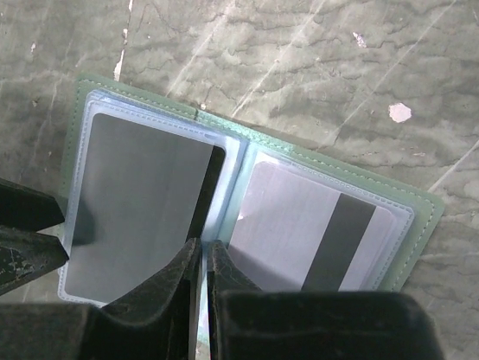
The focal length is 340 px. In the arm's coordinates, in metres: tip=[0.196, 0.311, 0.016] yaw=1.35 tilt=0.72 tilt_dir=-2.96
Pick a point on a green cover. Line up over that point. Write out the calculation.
Green cover: pixel (428, 207)
Going straight down, the gripper lands at: (213, 241)
Gap right in the picture ≈ 0.084 m
Gap up in the picture ≈ 0.022 m
Picture right, in the arm's axes = (cos(yaw), sin(yaw)) = (cos(1.35), sin(1.35)) = (0.219, 0.976)
Picture up, in the arm's axes = (-sin(yaw), cos(yaw)) = (-0.976, 0.219)
Move = gap right * picture right + gap up * picture up = 0.084 * (0.219, 0.976) + 0.022 * (-0.976, 0.219) = (-0.003, 0.087) m
Goal = tip + move = (0.196, 0.311) + (-0.003, 0.087) = (0.193, 0.398) m
Length of the move = sqrt((-0.003)^2 + 0.087^2) = 0.087 m
Lined up before moving (within 0.02 m)? 0.087 >= 0.02, so no
